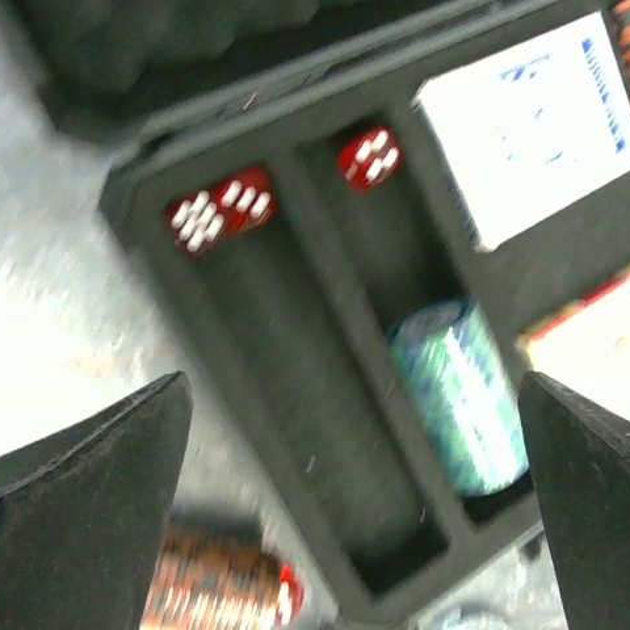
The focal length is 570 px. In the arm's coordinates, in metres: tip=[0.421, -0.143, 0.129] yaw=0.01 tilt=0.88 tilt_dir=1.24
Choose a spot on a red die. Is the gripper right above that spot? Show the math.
Red die: pixel (370, 154)
Spot straight below the gripper: (278, 350)
Offset right in the picture ≈ 0.032 m
Offset up in the picture ≈ 0.076 m
Picture right, in the arm's axes = (cos(yaw), sin(yaw)) = (cos(0.01), sin(0.01)) = (1.000, 0.010)
Picture up, in the arm's axes = (-sin(yaw), cos(yaw)) = (-0.010, 1.000)
Move = offset right · picture right + offset up · picture up = 0.032 · (1.000, 0.010) + 0.076 · (-0.010, 1.000) = (0.031, 0.076) m
Target = tip + move = (0.421, -0.143) + (0.031, 0.076) = (0.452, -0.067) m
Distance to move = √(0.031² + 0.076²) = 0.082 m
Lined up (within 0.02 m)? 0.082 ≥ 0.02, so no
